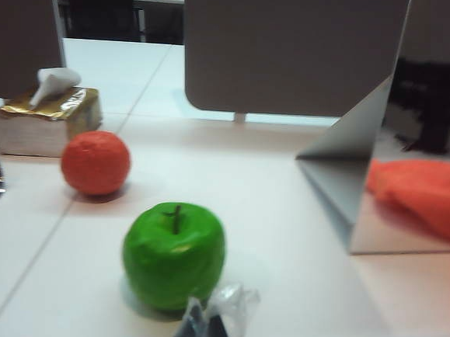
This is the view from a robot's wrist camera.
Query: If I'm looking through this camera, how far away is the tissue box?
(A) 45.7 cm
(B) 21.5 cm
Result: A
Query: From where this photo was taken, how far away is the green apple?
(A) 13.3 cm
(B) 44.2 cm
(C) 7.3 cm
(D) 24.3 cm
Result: D
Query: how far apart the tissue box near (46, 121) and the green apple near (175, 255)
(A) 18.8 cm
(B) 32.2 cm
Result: B
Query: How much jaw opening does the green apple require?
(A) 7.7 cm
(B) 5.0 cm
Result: A
